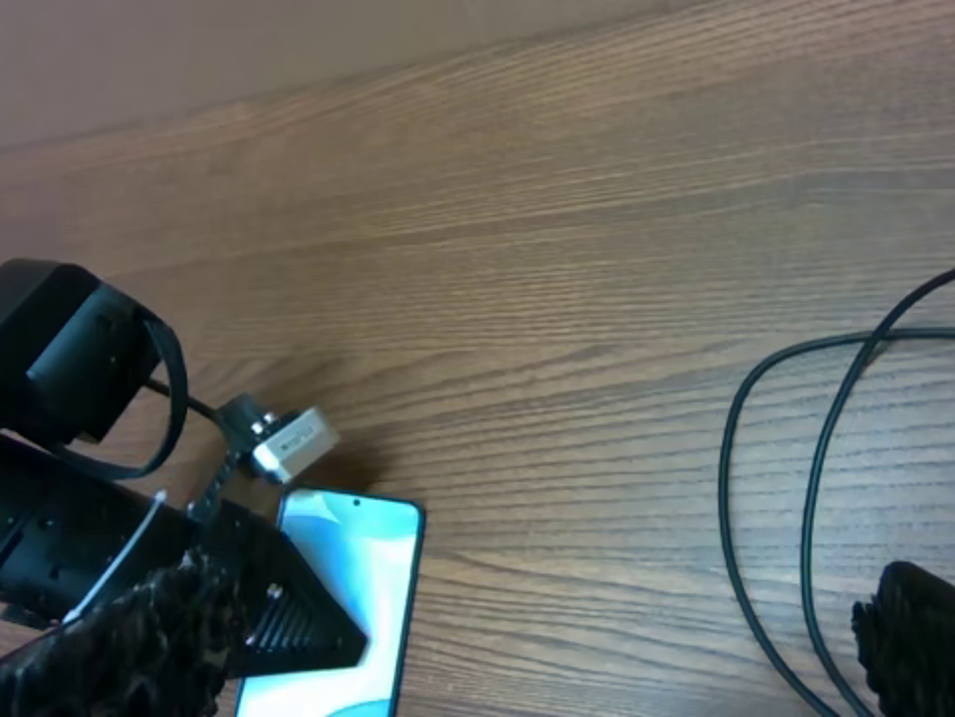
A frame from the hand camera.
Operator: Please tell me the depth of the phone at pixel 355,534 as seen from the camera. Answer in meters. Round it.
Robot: 0.36
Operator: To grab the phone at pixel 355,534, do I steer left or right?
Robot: left
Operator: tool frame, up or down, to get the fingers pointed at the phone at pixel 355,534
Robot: down
